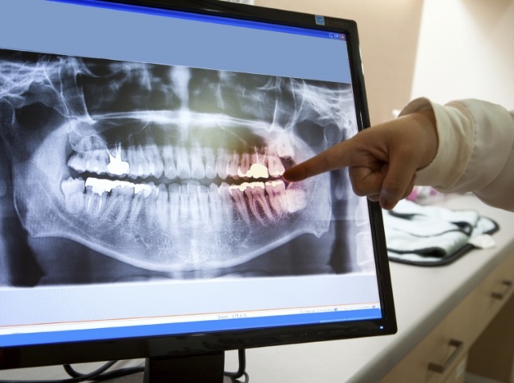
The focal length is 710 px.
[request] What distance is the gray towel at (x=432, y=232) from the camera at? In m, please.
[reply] 1.46 meters.
